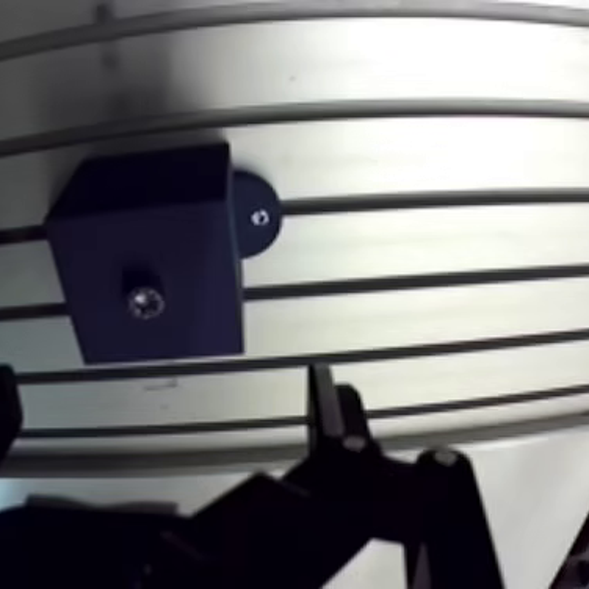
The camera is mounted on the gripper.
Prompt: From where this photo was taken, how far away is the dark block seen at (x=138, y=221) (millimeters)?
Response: 229 mm

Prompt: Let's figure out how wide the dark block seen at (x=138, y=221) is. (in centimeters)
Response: 7.4 cm

